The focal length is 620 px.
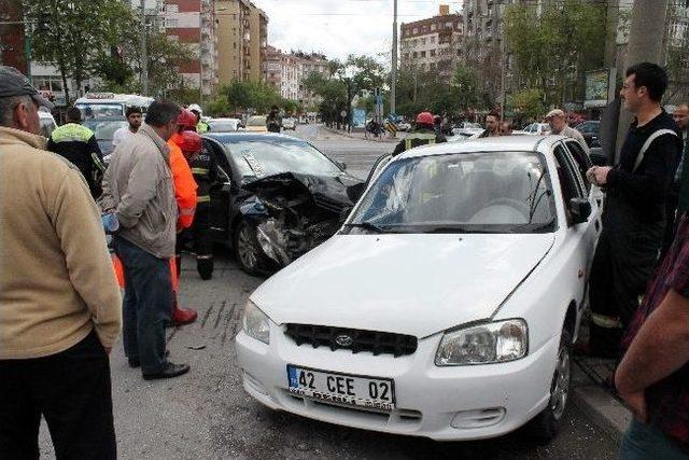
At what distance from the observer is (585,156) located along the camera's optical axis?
5.73 m

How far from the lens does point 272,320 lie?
3297 millimetres

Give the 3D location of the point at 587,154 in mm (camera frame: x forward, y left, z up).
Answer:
(5910, -2319, 720)

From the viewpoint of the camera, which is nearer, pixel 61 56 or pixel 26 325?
pixel 26 325

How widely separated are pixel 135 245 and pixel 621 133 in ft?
13.8

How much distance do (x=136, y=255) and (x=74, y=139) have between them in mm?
5649

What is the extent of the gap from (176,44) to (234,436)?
54991 millimetres

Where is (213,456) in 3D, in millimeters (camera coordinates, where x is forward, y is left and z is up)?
(3279, 693, -1198)

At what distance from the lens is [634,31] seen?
5207 mm

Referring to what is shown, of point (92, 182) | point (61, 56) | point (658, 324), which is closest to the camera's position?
point (658, 324)

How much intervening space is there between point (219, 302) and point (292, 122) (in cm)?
6740

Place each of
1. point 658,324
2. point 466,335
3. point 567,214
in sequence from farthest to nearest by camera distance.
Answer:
point 567,214 → point 466,335 → point 658,324

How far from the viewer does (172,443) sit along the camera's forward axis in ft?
11.2

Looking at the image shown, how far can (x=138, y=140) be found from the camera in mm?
4027

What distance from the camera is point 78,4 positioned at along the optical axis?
1331 inches

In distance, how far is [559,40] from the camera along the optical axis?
4456cm

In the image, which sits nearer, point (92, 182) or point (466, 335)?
point (466, 335)

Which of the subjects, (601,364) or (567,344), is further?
(601,364)

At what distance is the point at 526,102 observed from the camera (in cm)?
4778

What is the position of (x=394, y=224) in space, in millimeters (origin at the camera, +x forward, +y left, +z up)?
(4297, -348, 37)

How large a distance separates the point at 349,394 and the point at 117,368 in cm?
226

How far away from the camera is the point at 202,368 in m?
4.49

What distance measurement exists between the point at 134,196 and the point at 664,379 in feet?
10.7
